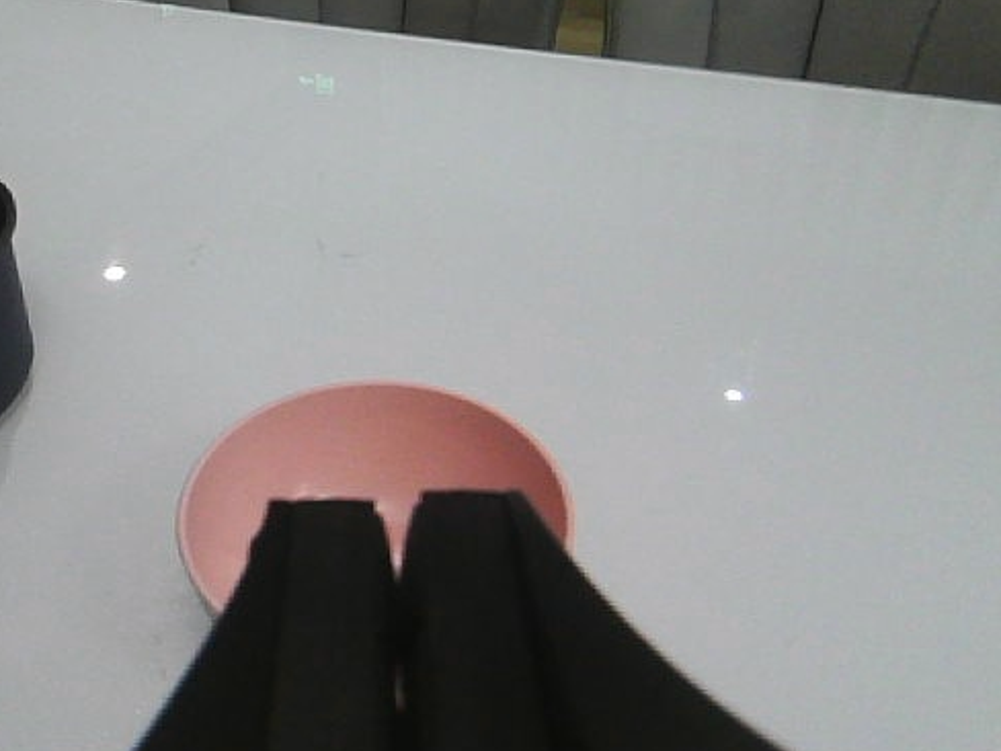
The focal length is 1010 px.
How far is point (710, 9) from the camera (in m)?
1.210
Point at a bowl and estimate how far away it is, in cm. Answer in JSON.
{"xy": [382, 442], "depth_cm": 41.0}
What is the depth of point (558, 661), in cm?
7.9
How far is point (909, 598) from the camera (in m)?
0.387
